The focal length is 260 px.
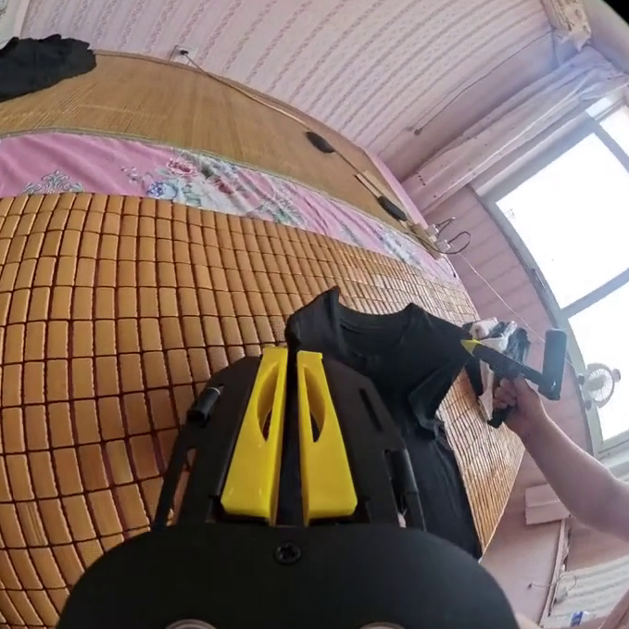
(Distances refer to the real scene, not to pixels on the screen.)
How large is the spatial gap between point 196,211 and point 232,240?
8.3 centimetres

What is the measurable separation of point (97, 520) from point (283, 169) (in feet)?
2.733

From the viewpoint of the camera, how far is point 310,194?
703 millimetres

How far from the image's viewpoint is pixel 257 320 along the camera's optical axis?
37.0 cm

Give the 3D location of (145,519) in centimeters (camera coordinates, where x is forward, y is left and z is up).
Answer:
(15.8, 15.5, -18.4)

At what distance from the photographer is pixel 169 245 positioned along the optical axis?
0.336 meters

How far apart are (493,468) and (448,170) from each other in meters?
1.989

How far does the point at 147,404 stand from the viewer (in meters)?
0.220

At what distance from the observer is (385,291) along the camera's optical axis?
2.207 feet

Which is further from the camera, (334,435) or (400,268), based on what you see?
(400,268)

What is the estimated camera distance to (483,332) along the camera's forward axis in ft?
2.626

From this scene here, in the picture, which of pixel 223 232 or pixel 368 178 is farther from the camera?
pixel 368 178

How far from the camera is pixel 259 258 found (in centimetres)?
44.2

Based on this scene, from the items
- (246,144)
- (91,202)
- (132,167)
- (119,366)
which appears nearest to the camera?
(119,366)

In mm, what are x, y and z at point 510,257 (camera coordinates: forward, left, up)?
(1608, -1448, 462)

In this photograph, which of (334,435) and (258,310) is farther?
(258,310)

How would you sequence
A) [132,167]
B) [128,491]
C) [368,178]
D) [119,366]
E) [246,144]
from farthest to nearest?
[368,178], [246,144], [132,167], [119,366], [128,491]

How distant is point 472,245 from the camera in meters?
1.811

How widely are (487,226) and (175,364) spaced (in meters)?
2.222

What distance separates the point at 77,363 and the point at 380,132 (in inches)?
83.59

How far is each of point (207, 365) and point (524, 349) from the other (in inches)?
42.14

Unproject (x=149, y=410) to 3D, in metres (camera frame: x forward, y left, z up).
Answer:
(0.217, 0.166, -0.093)

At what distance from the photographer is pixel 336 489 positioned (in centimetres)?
5.9
